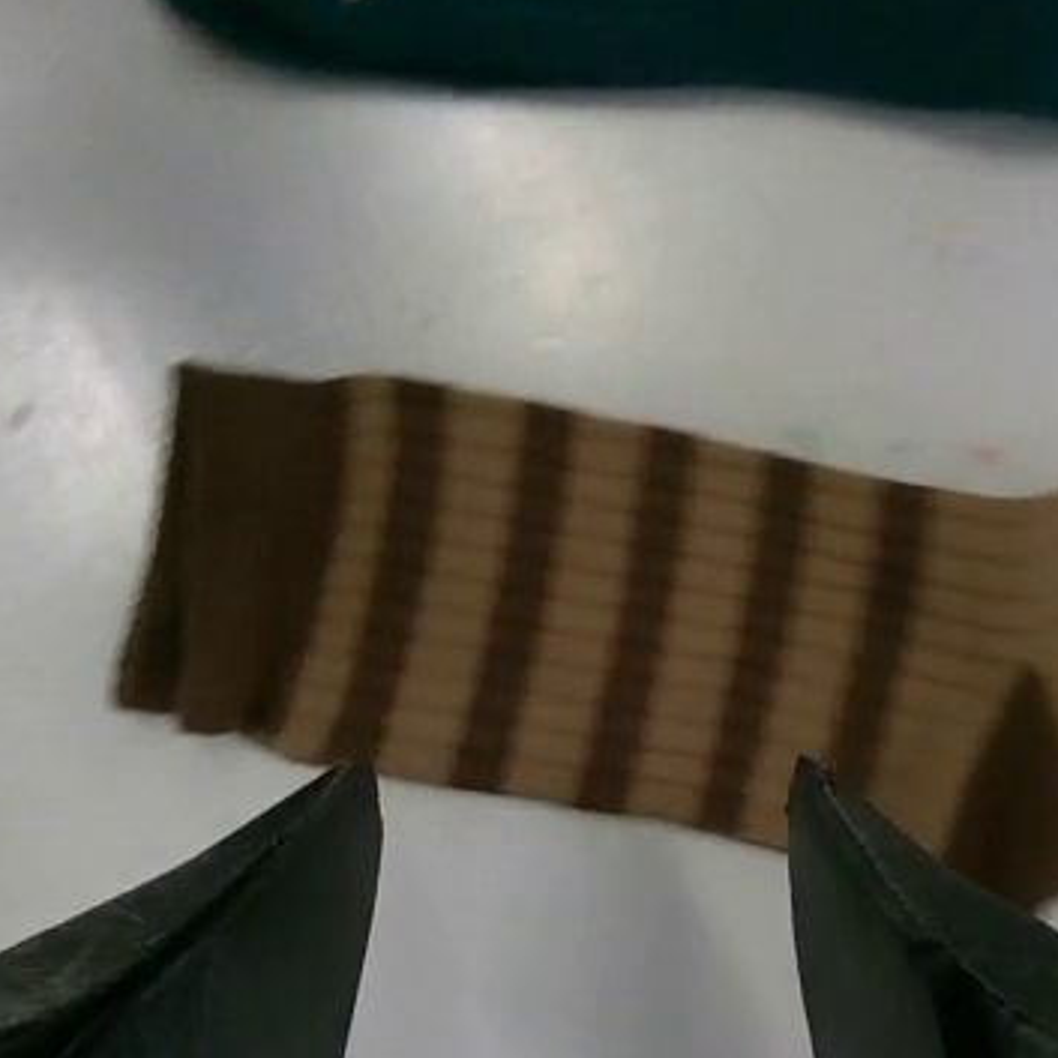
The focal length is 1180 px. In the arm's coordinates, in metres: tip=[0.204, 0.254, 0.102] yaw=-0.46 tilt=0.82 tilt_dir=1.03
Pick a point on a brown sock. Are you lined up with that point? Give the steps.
Brown sock: at (466, 591)
Going straight down, the gripper lands at: (560, 714)
Offset right in the picture: about -0.019 m
Offset up in the picture: about 0.024 m
Picture right, in the arm's axes = (cos(yaw), sin(yaw)) = (cos(-0.46), sin(-0.46)) = (0.896, -0.444)
Picture up, in the arm's axes = (-sin(yaw), cos(yaw)) = (0.444, 0.896)
Move = offset right * picture right + offset up * picture up = -0.019 * (0.896, -0.444) + 0.024 * (0.444, 0.896) = (-0.006, 0.030) m
Target = tip + move = (0.204, 0.254) + (-0.006, 0.030) = (0.198, 0.284) m
Distance to move = sqrt((-0.006)^2 + 0.030^2) = 0.031 m
Lined up (within 0.02 m)? 0.031 >= 0.02, so no
